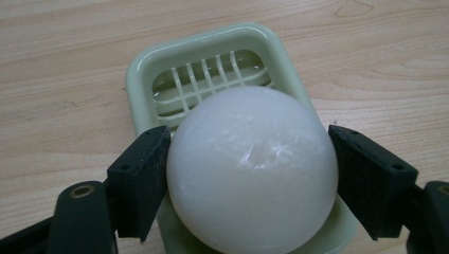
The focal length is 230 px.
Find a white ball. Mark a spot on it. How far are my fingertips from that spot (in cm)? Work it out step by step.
Where the fingertips would meet: pixel (244, 142), depth ≈ 11.4 cm
White ball: pixel (253, 174), depth ≈ 7.2 cm
Ahead = object depth - fingertip depth = 7.2 - 11.4 = -4.2 cm
Right of the fingertips ≈ -0.1 cm
Down from the fingertips ≈ 0.7 cm
Total distance = √(ahead² + right² + down²) = √((-4.2)² + (-0.1)² + 0.7²) = 4.3 cm
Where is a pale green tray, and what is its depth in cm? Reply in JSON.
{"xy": [234, 55], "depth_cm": 13.4}
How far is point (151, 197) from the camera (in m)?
0.076
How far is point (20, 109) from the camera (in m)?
0.142
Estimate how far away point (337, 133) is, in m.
0.089
